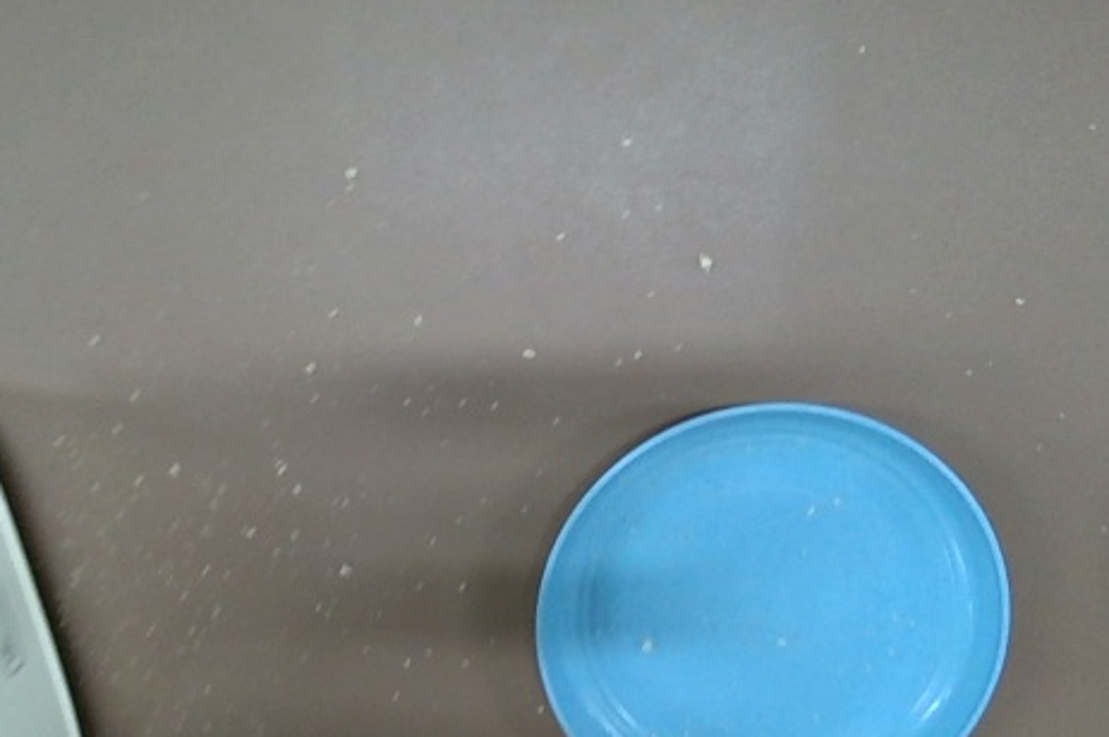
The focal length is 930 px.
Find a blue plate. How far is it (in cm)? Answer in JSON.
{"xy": [774, 587], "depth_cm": 40.5}
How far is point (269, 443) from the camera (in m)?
0.408
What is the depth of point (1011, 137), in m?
0.358
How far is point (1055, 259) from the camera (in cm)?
36.9
